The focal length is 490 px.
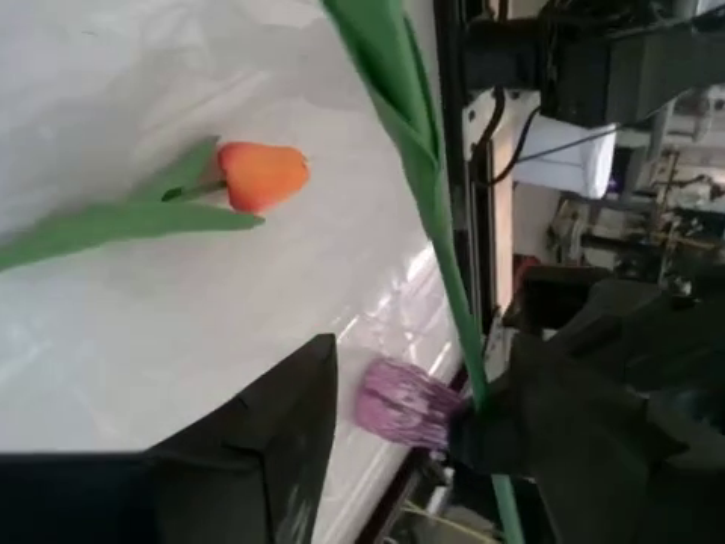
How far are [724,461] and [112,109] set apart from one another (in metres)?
0.224

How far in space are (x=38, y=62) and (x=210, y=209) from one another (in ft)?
0.261

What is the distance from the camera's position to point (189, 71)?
22.8cm

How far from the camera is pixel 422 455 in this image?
21.93 inches

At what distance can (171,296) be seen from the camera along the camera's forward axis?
24.5cm

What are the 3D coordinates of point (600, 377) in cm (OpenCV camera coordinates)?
(4.0, 1.8, 8.1)

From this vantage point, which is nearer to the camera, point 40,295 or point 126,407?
point 40,295

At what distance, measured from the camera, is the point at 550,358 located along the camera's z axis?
0.294 feet

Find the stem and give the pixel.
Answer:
(450, 287)

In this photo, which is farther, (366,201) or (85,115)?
(366,201)

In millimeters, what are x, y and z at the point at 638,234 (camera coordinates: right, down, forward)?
(2388, -320, 4134)

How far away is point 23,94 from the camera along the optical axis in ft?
0.574

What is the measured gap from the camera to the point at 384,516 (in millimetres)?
510

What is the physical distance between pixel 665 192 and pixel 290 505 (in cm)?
487.7

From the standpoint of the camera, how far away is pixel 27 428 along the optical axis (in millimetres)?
198

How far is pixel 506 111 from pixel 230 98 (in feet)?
1.117

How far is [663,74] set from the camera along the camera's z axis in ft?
1.091

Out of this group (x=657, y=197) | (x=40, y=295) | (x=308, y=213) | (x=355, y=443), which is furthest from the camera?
(x=657, y=197)
